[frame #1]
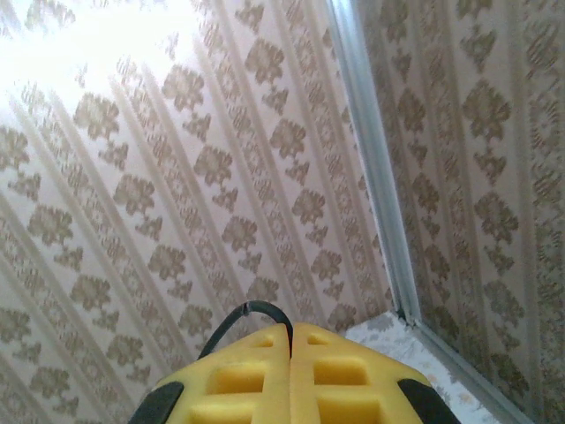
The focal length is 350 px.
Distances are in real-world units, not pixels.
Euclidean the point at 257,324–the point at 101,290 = 30.2 cm
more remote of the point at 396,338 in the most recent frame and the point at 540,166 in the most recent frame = the point at 396,338 in the most recent frame
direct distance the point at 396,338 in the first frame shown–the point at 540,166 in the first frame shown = 45.2 cm
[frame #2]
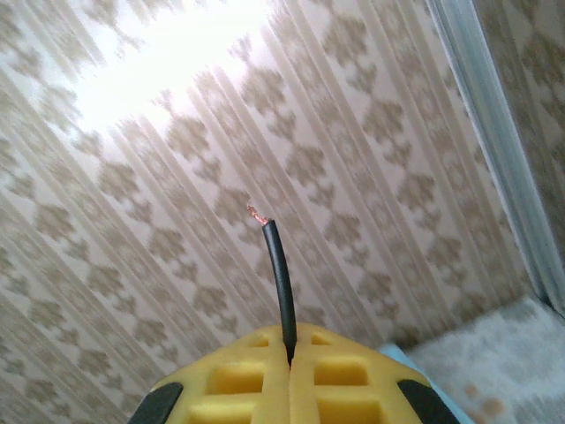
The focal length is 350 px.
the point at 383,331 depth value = 68.2 cm
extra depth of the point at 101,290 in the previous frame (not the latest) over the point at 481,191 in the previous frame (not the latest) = 17.2 cm
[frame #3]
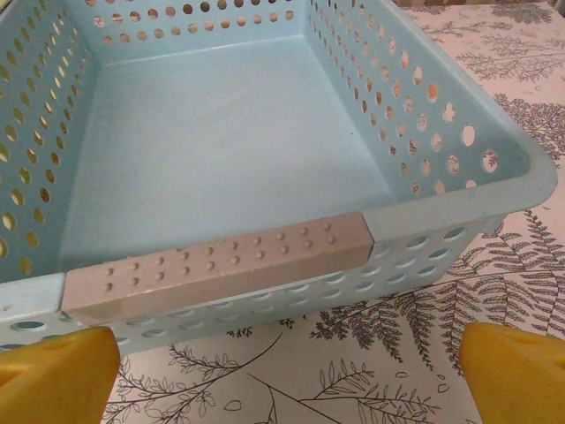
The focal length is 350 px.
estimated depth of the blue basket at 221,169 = 22.4 cm
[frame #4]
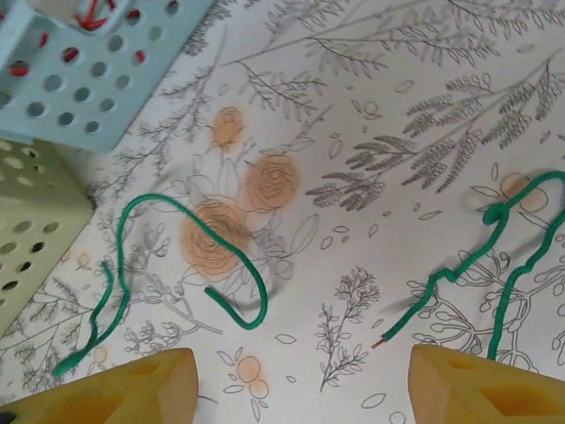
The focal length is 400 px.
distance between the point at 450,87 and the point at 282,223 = 9.3 cm
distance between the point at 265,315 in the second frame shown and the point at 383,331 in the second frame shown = 23.8 cm
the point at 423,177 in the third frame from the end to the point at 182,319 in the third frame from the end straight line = 51.4 cm
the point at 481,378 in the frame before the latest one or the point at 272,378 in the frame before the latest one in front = the point at 481,378 in the frame before the latest one
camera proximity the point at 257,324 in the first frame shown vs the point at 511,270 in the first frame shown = the point at 511,270 in the first frame shown
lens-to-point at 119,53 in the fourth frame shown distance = 19.3 cm
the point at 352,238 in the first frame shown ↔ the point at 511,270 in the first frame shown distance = 31.0 cm
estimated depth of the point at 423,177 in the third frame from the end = 57.9 cm
